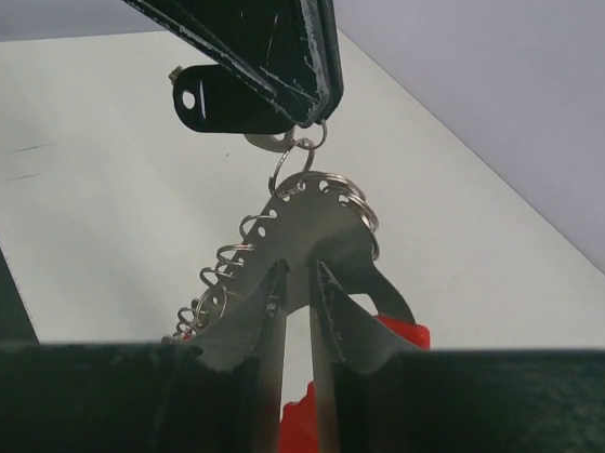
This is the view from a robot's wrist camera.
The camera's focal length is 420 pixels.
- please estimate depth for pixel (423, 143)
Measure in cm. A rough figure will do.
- Approx. 73 cm
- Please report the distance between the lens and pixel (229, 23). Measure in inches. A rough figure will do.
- Approx. 5 in
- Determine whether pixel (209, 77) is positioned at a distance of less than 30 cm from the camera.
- Yes
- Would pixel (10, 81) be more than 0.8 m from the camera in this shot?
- No
